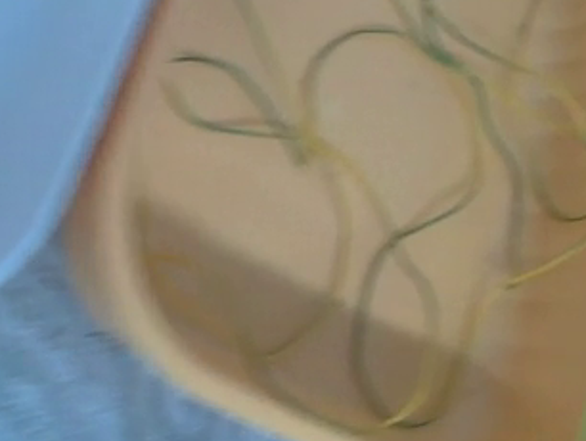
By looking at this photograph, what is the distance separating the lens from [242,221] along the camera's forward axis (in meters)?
0.29

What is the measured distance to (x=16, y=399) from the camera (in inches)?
9.28

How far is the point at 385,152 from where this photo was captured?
0.34m

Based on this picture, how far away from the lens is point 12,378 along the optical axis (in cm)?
23.6

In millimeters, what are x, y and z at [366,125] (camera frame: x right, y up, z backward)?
(32, 42, -334)

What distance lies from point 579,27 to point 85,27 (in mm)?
296

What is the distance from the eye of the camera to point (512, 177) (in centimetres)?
38.9

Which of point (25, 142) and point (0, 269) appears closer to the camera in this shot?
point (0, 269)

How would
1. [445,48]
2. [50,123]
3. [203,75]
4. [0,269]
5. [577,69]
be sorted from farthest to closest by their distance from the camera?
[577,69]
[445,48]
[203,75]
[50,123]
[0,269]

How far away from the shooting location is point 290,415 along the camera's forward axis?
21.2 cm

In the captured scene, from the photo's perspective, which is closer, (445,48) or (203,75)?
(203,75)

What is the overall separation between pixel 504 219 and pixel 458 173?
35mm

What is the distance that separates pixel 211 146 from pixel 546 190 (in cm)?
18.4

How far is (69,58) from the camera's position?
0.20 meters

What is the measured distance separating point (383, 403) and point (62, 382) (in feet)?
0.46

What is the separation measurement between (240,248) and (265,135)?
4.6 centimetres

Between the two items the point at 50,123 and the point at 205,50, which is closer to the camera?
the point at 50,123

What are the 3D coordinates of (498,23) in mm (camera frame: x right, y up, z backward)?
(106, 103, -399)

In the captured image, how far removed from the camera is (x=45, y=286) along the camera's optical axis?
0.801ft

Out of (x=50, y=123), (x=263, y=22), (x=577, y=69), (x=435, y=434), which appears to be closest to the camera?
(x=50, y=123)

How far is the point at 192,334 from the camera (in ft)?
0.90

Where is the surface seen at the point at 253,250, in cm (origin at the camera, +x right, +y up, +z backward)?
(-1.6, -1.1, -29.2)

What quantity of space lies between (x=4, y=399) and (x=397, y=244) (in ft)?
0.58
